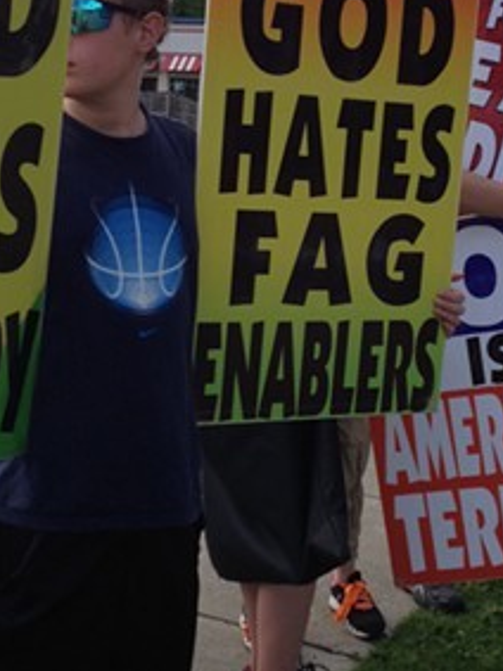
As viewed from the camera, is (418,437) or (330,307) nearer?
(330,307)

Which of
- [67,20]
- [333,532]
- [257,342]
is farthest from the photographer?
[333,532]

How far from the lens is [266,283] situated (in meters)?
2.49

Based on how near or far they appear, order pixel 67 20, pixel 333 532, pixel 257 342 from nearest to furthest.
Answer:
pixel 67 20, pixel 257 342, pixel 333 532

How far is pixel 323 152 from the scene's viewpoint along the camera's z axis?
251 centimetres

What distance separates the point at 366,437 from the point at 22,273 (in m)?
1.76

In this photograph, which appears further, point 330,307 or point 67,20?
point 330,307

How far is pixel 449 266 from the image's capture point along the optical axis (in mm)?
2715

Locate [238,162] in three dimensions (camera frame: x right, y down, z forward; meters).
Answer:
(-0.02, -0.31, 2.41)

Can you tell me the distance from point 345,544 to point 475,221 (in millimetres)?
853

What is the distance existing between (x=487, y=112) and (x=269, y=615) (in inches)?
52.6

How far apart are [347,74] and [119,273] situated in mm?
657

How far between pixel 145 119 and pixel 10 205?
1.25 ft

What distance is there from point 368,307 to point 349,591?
180 centimetres

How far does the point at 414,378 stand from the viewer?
2.73m

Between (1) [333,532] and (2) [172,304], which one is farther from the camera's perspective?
(1) [333,532]

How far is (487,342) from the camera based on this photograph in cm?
335

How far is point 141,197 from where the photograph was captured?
7.28 feet

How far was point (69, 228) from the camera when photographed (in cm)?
214

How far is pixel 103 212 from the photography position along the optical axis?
2.17 meters

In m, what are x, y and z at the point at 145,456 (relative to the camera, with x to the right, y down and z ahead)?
(-0.17, 0.20, 2.19)

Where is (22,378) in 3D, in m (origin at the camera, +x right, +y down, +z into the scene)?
(-0.37, 0.07, 2.15)

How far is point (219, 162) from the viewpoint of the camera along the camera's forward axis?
238 cm
